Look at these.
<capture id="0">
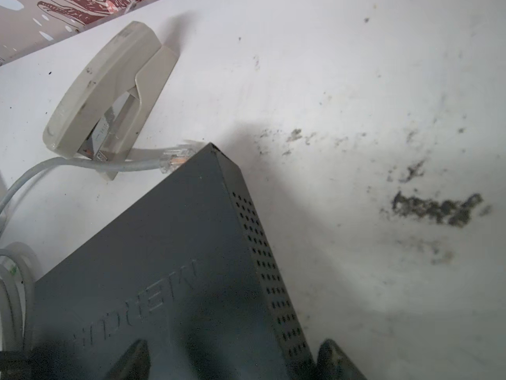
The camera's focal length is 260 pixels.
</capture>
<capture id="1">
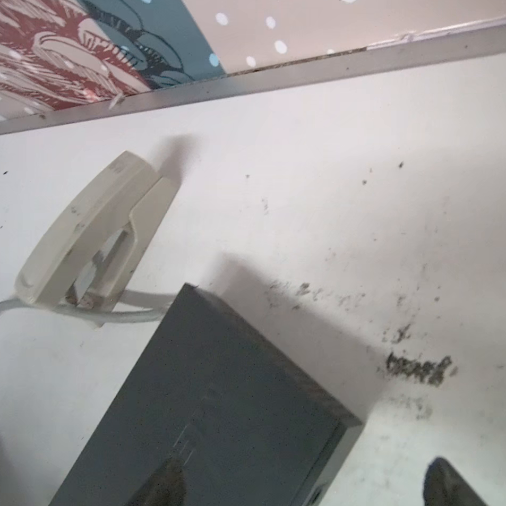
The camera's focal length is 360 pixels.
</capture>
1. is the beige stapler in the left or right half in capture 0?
left
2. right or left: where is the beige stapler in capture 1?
left
